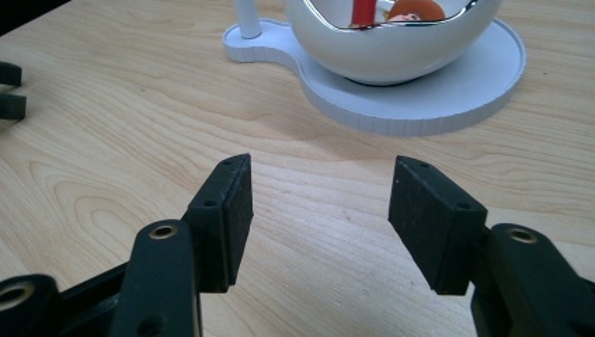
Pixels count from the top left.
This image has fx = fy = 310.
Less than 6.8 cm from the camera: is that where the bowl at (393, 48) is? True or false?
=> false
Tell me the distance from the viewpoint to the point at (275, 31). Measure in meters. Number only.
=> 0.290
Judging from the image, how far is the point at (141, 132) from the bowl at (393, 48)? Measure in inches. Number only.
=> 8.0
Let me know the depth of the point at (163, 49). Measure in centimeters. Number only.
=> 33.4
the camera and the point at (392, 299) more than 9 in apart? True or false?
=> false
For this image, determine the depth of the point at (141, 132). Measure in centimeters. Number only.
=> 25.0
